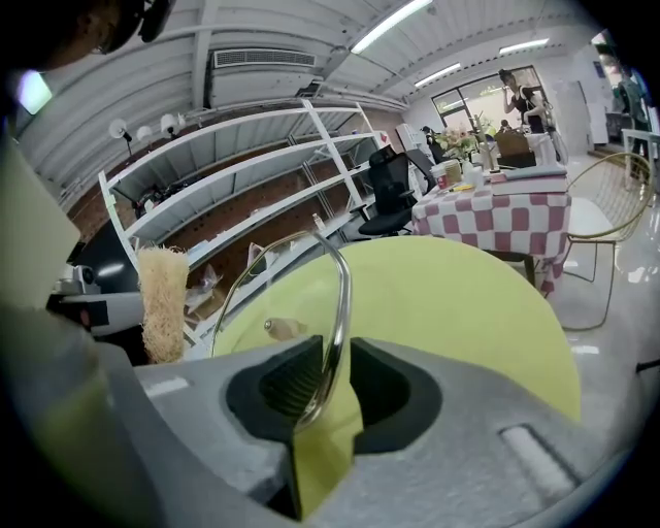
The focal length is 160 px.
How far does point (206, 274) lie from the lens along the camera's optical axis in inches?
38.05

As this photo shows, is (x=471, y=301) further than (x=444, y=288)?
No

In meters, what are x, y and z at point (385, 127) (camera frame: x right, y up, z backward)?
(1.321, 3.424, -3.334)

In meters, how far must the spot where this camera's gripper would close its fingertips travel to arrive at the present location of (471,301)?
0.163

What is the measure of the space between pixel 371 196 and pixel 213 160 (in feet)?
6.701

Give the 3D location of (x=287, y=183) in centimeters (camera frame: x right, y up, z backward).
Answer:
(-62.7, 95.3, -187.0)

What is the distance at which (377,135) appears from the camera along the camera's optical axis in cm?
207.6

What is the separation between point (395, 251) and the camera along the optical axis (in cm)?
30.4

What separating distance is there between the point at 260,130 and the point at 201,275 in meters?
1.602

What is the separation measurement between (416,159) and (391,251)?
1739 millimetres

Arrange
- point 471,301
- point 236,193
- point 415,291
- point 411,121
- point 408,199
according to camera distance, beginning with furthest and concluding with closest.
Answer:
point 411,121 → point 236,193 → point 408,199 → point 415,291 → point 471,301

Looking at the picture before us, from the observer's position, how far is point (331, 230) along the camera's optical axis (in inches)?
59.27

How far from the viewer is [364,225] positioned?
62.10 inches

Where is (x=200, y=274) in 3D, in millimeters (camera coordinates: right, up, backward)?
(-1349, -187, -1268)

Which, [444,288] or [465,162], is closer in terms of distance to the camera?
[444,288]

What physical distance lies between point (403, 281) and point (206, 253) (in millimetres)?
1182

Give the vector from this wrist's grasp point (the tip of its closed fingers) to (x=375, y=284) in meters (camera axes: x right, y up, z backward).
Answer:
(0.075, 0.006, -0.147)

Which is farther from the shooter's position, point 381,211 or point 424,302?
point 381,211

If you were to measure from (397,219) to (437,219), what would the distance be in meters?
0.727

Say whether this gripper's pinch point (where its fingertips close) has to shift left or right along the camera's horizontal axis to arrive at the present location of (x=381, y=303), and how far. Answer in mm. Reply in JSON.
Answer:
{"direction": "right", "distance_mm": 72}

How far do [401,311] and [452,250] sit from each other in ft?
0.451

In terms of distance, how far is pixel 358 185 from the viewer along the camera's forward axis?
2.575 metres

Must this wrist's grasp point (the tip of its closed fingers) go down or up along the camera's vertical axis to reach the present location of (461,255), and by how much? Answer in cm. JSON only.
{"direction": "up", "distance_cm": 5.4}

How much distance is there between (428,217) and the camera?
0.629 metres

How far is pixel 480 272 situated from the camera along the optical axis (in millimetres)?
158

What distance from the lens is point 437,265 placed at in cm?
21.3

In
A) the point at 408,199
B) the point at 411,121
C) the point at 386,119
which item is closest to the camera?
the point at 408,199
